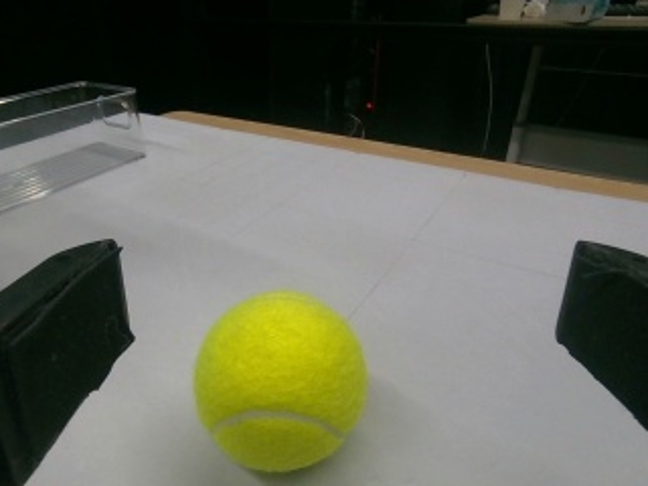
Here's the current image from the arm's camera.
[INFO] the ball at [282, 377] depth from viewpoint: 0.141 metres
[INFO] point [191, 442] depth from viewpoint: 0.184 metres
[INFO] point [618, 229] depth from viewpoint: 0.339 metres
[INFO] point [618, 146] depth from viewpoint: 1.370 metres
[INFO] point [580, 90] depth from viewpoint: 1.392 metres
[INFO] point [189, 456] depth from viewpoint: 0.178 metres
